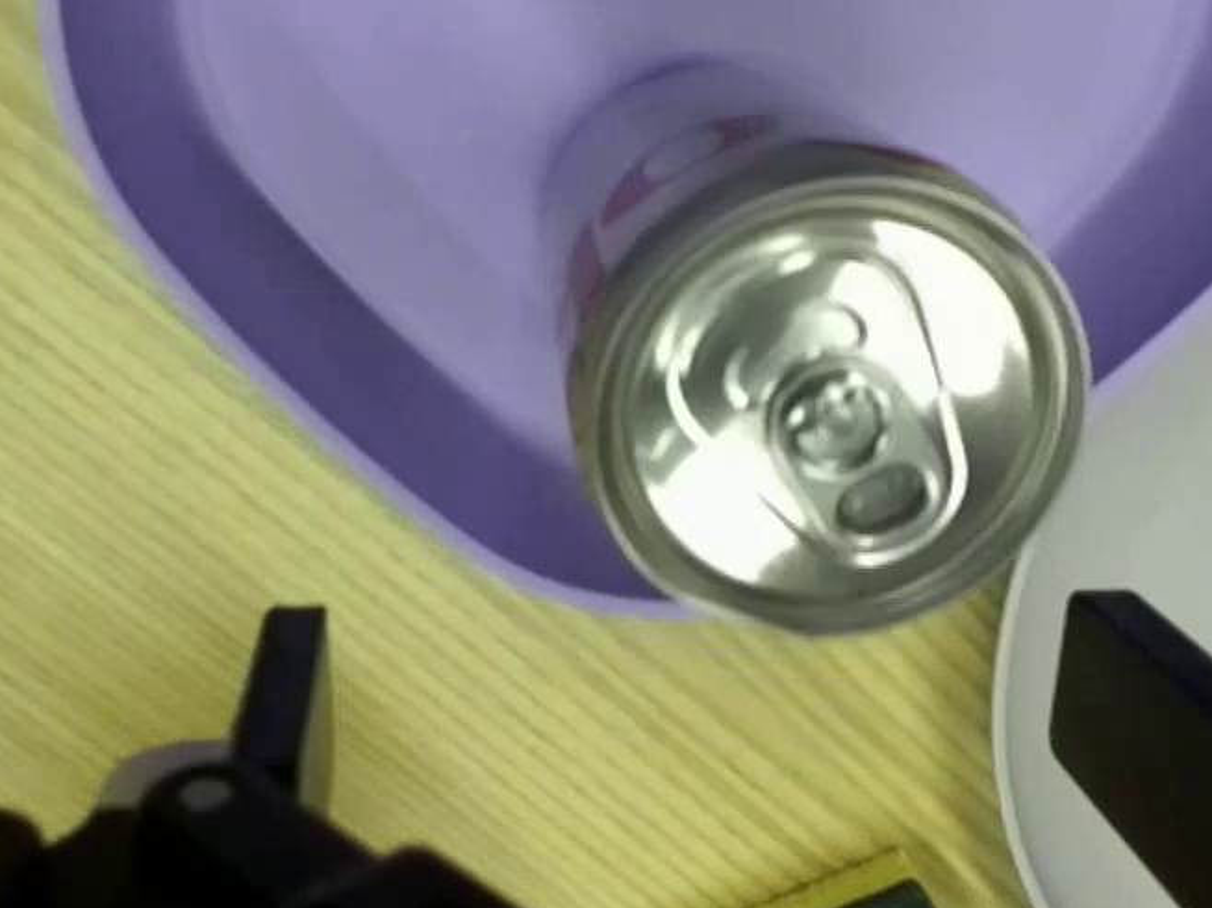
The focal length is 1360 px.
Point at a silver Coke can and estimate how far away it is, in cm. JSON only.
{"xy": [827, 341], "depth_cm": 16.0}
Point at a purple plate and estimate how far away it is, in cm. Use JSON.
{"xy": [341, 21], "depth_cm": 23.5}
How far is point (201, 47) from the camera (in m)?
0.237
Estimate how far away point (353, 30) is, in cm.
23.5
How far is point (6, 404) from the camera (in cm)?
26.5
